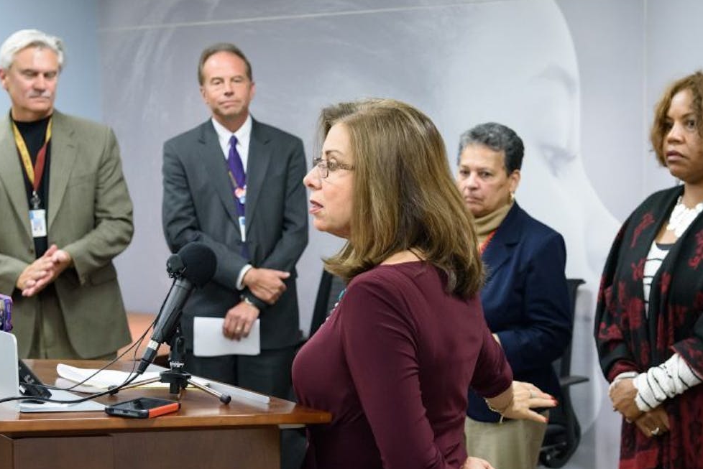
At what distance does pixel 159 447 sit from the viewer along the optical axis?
2.09 meters

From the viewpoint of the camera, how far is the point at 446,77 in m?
5.15

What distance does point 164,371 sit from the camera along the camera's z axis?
93.8 inches

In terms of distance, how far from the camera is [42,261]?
417cm

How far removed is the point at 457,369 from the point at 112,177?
8.71 feet

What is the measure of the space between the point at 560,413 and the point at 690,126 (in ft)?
5.32

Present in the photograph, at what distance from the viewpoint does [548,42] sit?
484 centimetres

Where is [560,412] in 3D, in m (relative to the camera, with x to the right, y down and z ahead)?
(0.80, 0.68, 4.57)

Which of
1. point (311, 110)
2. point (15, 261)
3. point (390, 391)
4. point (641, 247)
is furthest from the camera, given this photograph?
point (311, 110)

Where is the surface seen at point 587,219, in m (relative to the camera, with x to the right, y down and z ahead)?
(0.94, -0.06, 4.78)

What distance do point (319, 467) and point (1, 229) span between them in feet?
8.35

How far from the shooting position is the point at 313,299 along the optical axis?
5631 mm

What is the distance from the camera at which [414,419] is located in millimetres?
1931

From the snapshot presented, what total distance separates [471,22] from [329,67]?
0.78m

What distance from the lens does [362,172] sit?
6.71ft

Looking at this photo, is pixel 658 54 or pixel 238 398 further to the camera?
pixel 658 54

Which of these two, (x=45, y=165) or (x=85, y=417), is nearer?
(x=85, y=417)

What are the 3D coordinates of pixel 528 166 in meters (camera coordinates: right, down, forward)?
(0.73, -0.28, 4.93)

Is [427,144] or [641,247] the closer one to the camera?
[427,144]

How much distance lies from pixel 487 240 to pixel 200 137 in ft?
4.94

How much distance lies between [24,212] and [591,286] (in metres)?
2.19

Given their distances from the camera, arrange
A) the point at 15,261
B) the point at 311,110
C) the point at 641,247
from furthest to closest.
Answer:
the point at 311,110, the point at 15,261, the point at 641,247

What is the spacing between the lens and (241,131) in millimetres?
4628
